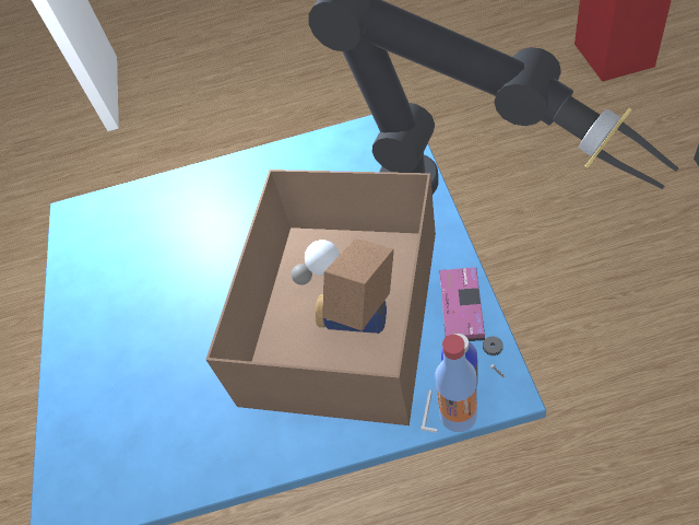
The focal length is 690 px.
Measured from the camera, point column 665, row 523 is 1.5 m away.
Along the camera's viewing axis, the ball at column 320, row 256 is 1.3 m out.
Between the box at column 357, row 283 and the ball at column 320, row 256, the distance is 0.2 m.
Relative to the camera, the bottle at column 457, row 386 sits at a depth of 1.0 m.
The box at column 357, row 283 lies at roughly 1.1 m from the camera.
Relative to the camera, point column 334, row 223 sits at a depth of 1.4 m.
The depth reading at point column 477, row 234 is 2.1 m.
